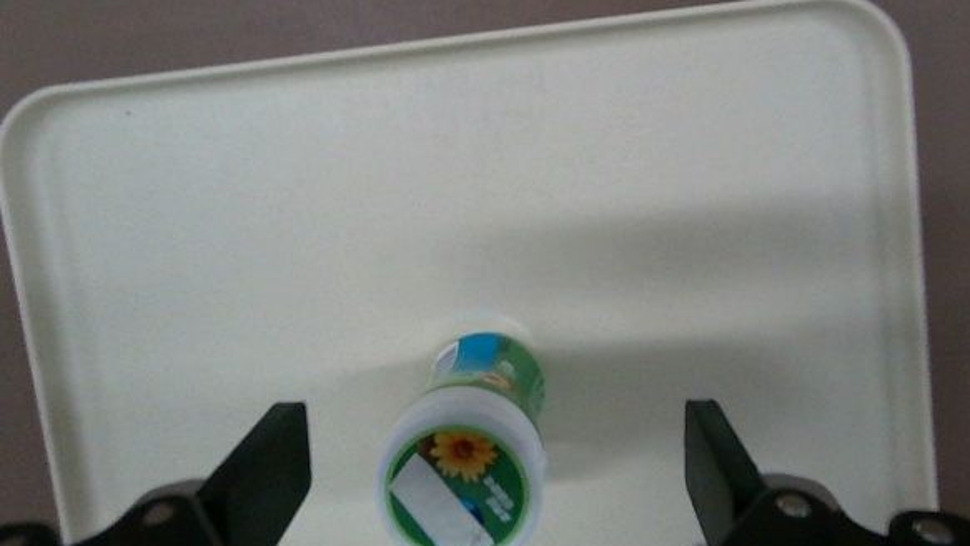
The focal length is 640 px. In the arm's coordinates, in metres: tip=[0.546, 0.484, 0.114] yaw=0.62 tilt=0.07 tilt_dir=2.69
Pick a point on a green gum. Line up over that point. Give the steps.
Green gum: pixel (463, 473)
Where the gripper would land: (529, 287)
Offset right in the picture: about -0.017 m
Offset up in the picture: about -0.039 m
Picture right, in the arm's axes = (cos(yaw), sin(yaw)) = (cos(0.62), sin(0.62)) = (0.814, 0.581)
Picture up, in the arm's axes = (-sin(yaw), cos(yaw)) = (-0.581, 0.814)
Move = offset right * picture right + offset up * picture up = -0.017 * (0.814, 0.581) + (-0.039) * (-0.581, 0.814) = (0.009, -0.042) m
Target = tip + move = (0.546, 0.484) + (0.009, -0.042) = (0.555, 0.442) m
Length of the move = sqrt(0.009^2 + (-0.042)^2) = 0.043 m
Lined up before moving (within 0.02 m)? 0.043 >= 0.02, so no
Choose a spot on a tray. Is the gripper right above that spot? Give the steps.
Tray: pixel (699, 203)
Where the gripper would land: (529, 287)
Offset right in the picture: about 0.074 m
Offset up in the picture: about 0.035 m
Picture right, in the arm's axes = (cos(yaw), sin(yaw)) = (cos(0.62), sin(0.62)) = (0.814, 0.581)
Picture up, in the arm's axes = (-sin(yaw), cos(yaw)) = (-0.581, 0.814)
Move = offset right * picture right + offset up * picture up = 0.074 * (0.814, 0.581) + 0.035 * (-0.581, 0.814) = (0.040, 0.071) m
Target = tip + move = (0.546, 0.484) + (0.040, 0.071) = (0.586, 0.555) m
Length of the move = sqrt(0.040^2 + 0.071^2) = 0.081 m
Lined up (within 0.02 m)? 0.081 >= 0.02, so no
